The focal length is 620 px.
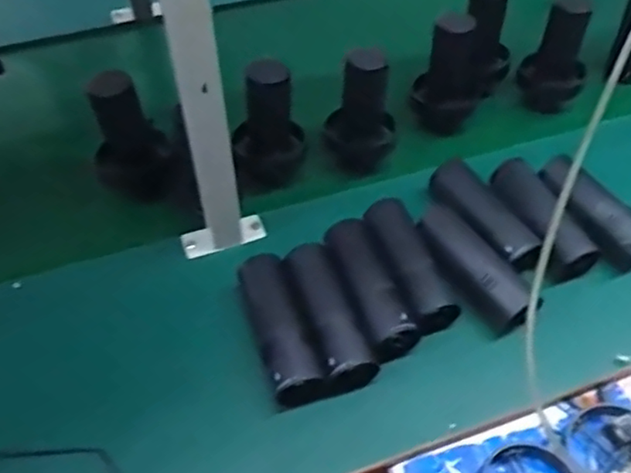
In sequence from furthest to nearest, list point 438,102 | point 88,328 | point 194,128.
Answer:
point 438,102, point 88,328, point 194,128

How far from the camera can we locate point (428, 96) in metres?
0.907

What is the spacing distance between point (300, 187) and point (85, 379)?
39.7 centimetres

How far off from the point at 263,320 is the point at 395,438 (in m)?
0.182

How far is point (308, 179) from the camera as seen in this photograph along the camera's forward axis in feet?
2.770

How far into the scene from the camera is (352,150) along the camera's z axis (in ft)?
2.762

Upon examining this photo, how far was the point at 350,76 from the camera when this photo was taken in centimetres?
76.2

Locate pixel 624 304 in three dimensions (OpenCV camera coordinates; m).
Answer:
(0.363, 0.080, 0.725)

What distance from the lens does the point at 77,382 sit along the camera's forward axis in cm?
84.7

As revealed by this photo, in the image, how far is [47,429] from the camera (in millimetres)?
840

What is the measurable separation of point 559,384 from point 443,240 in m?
0.199

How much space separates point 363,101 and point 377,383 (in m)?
0.361

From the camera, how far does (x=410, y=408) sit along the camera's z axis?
2.063 feet

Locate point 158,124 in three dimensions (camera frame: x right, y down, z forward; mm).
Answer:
(-221, -159, 869)

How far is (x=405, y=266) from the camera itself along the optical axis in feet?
2.227

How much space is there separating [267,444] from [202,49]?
388 mm

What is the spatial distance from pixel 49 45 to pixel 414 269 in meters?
0.755

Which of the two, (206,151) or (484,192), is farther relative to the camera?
(484,192)

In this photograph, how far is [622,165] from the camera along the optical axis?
0.895 metres

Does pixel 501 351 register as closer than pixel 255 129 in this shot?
Yes

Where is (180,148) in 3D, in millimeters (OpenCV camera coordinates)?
(-174, -113, 796)

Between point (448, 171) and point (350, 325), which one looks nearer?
point (350, 325)

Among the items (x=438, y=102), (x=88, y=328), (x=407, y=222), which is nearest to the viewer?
(x=407, y=222)
